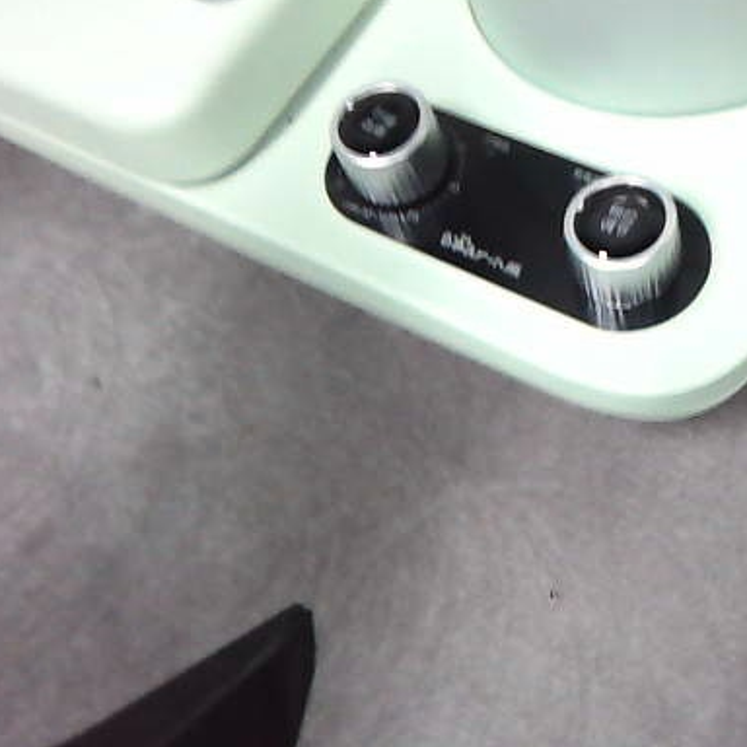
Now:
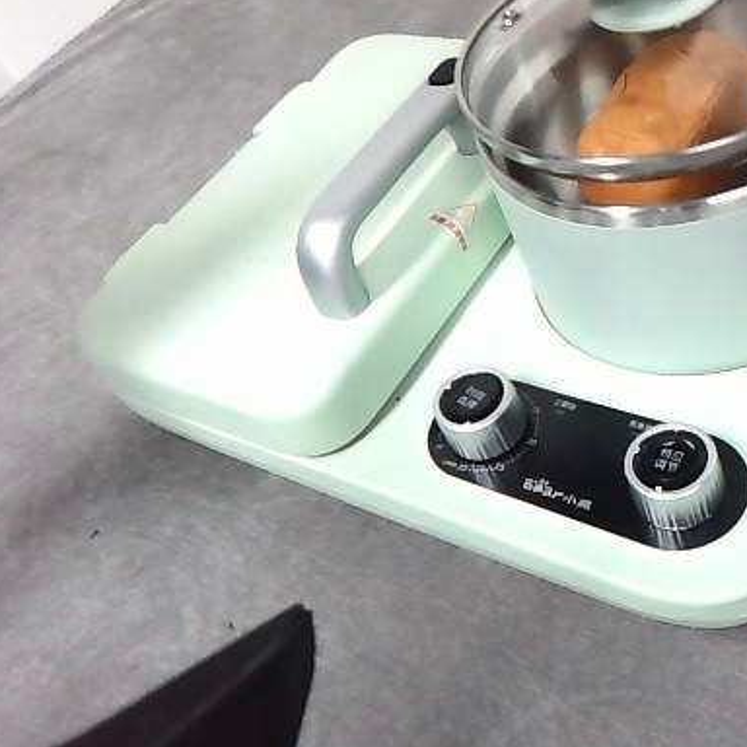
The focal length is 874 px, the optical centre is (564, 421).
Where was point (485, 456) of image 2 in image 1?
[395, 200]
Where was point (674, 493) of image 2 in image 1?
[620, 262]
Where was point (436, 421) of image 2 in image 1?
[336, 150]
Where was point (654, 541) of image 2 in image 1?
[592, 319]
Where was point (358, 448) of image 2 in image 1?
[241, 178]
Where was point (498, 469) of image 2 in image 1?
[411, 219]
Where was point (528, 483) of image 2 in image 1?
[446, 238]
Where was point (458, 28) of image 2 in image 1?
out of view
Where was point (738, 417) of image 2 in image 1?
[702, 175]
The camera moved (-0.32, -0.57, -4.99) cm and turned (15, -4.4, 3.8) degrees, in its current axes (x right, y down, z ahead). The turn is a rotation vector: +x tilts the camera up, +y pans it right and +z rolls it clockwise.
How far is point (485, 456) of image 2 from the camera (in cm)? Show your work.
Same point in image 1: (395, 200)
Lens distortion: small
Corrected for the turn = (395, 200) rotated by (-15, 4.4, -3.8) degrees = (462, 443)
Parallax in x = 462 − 485 = -23 px
Pixels from centre = 462 − 564 = -102 px
Depth = (focal length × move right − pixels from centre × move ahead) ÷ parallax = (874 × (-0.32) − (-102) × (-4.99)) ÷ (-23) = (-279.68 − 508.98) ÷ (-23) = -788.66 ÷ (-23) = 34.3 cm
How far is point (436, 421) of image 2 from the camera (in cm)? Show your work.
Same point in image 1: (336, 150)
Lens distortion: small
Corrected for the turn = (336, 150) rotated by (-15, 4.4, -3.8) degrees = (406, 402)
Parallax in x = 406 − 436 = -30 px
Pixels from centre = 406 − 564 = -158 px
Depth = (focal length × move right − pixels from centre × move ahead) ÷ parallax = (874 × (-0.32) − (-158) × (-4.99)) ÷ (-30) = (-279.68 − 788.42) ÷ (-30) = -1068.1 ÷ (-30) = 35.6 cm
